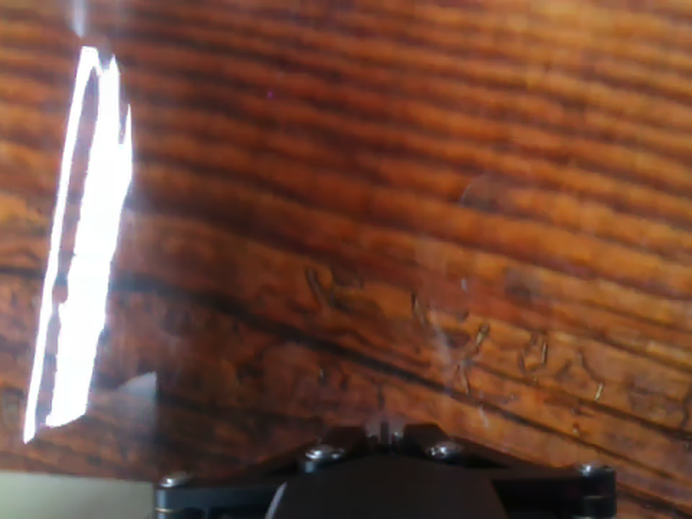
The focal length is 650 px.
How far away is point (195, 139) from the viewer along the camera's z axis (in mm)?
469

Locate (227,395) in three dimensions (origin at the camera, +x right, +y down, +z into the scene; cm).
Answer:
(-8.8, 10.1, 49.4)

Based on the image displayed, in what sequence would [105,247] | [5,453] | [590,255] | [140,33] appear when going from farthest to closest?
[5,453] → [105,247] → [140,33] → [590,255]

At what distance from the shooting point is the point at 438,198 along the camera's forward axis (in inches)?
17.16

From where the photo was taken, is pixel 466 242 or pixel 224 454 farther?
pixel 224 454

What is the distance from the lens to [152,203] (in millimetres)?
485

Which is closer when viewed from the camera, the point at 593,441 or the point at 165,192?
the point at 593,441

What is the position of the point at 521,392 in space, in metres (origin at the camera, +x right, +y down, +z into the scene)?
(0.121, 0.092, 0.443)

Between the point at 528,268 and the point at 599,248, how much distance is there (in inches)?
1.86

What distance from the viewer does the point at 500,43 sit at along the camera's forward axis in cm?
41.1

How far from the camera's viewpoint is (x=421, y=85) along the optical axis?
42.7cm

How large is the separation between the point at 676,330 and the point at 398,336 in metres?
0.18

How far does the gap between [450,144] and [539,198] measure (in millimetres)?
69

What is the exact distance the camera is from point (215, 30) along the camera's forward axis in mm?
454

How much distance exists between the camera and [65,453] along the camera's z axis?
53.3 centimetres

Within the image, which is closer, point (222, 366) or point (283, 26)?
point (283, 26)

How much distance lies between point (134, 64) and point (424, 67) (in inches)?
8.06

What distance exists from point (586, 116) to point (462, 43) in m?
0.09

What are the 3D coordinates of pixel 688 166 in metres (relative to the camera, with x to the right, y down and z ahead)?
(0.215, -0.058, 0.396)

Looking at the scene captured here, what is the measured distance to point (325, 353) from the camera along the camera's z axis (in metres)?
0.47

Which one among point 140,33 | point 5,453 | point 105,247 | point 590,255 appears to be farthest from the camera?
point 5,453

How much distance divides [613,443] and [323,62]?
0.32m

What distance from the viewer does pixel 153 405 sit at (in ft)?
1.67
